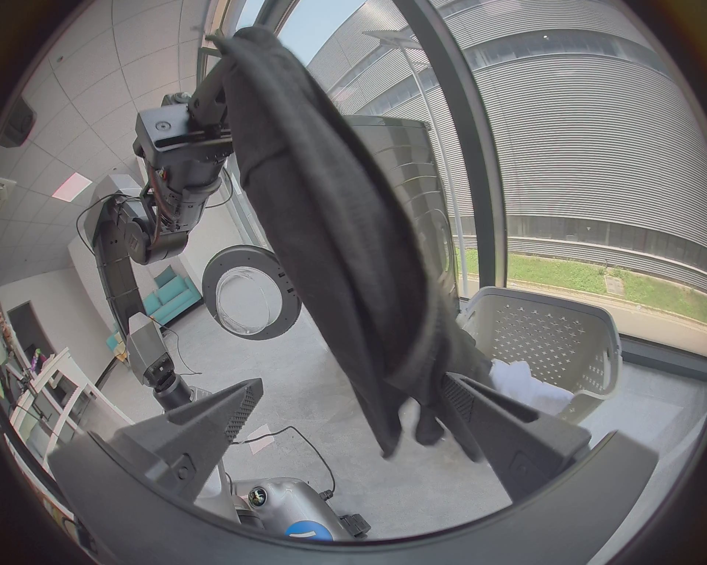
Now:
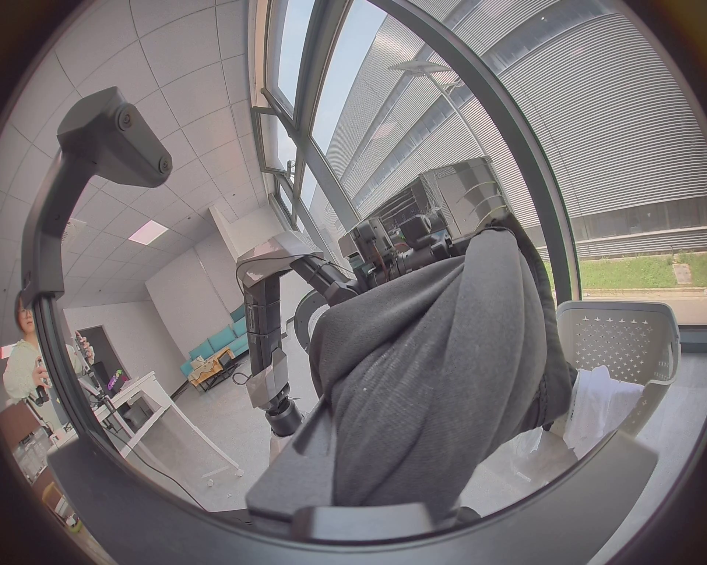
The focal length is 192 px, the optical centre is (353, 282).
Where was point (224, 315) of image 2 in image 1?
[148, 280]
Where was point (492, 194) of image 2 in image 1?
[424, 161]
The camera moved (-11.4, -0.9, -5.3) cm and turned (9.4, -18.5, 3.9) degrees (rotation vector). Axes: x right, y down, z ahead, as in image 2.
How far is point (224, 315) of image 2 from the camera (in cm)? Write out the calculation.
In image 1: (148, 280)
Lens distortion: too large to triangulate
Depth ≈ 418.1 cm
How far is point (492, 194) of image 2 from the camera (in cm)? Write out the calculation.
In image 1: (424, 161)
Lens distortion: too large to triangulate
Depth ≈ 47.0 cm
